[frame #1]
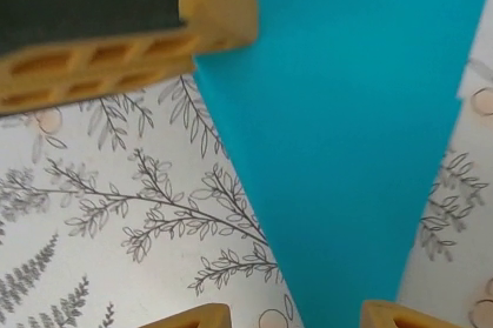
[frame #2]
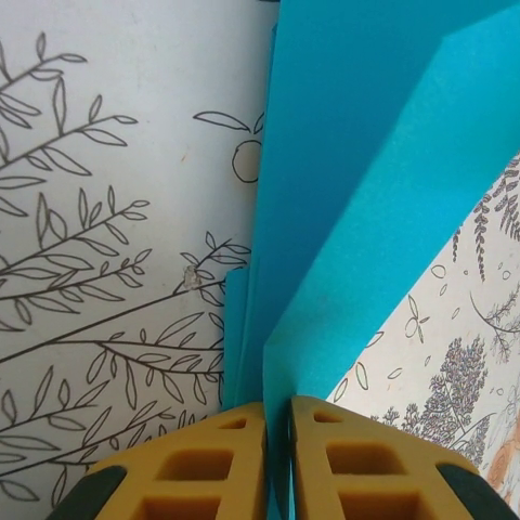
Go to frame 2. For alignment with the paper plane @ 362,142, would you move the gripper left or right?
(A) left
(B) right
B
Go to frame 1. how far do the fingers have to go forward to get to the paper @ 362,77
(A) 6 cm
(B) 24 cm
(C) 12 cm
A
